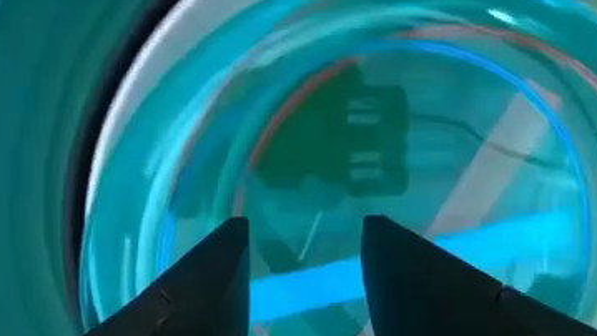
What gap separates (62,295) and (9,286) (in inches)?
0.54

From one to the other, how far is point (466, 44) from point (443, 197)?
0.043 meters

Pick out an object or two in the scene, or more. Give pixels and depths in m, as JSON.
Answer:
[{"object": "translucent cyan plate", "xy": [446, 132], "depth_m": 0.154}]

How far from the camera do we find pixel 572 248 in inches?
6.40

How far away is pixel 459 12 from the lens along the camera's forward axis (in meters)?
0.138

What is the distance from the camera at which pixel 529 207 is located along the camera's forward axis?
16.0 cm

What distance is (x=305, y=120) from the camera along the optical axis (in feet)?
0.487

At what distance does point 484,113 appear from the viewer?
153mm

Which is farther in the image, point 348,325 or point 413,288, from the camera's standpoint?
point 348,325

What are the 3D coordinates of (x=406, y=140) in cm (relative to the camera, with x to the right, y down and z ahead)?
(3.0, -0.8, 15.4)

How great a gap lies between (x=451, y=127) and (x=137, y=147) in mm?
86

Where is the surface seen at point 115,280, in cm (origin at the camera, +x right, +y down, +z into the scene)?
(-4.9, 3.0, 14.0)

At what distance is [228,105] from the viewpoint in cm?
14.0

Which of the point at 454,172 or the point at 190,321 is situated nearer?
the point at 190,321

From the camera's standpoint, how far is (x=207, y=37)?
129 millimetres

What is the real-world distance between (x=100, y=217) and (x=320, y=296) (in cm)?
6.7

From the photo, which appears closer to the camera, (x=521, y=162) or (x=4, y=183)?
(x=4, y=183)

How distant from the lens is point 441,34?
0.142 m
